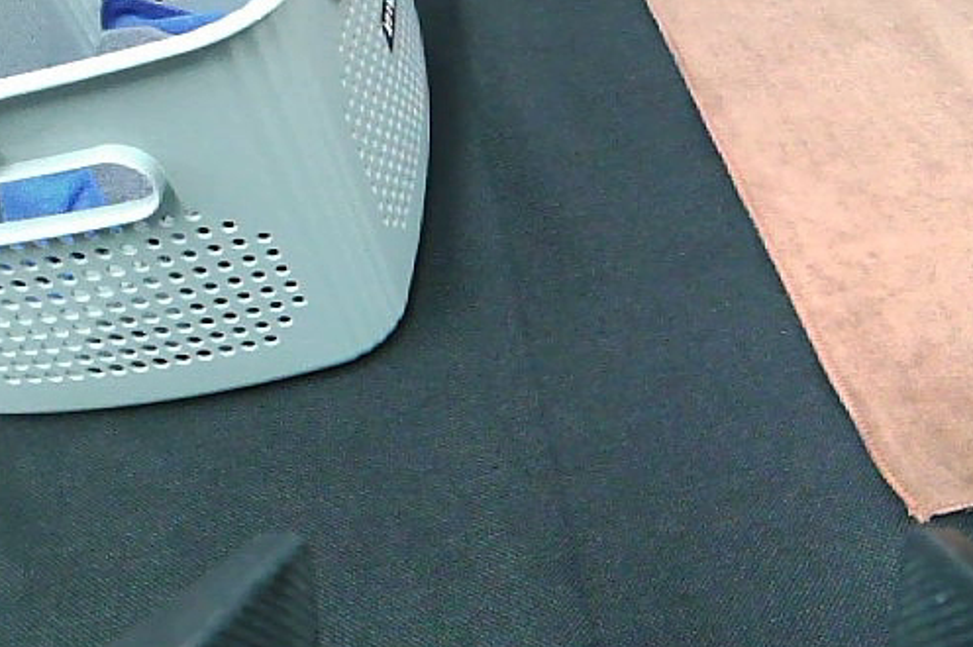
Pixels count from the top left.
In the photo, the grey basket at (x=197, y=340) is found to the left of the gripper.
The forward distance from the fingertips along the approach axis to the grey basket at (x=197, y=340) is 31 centimeters.
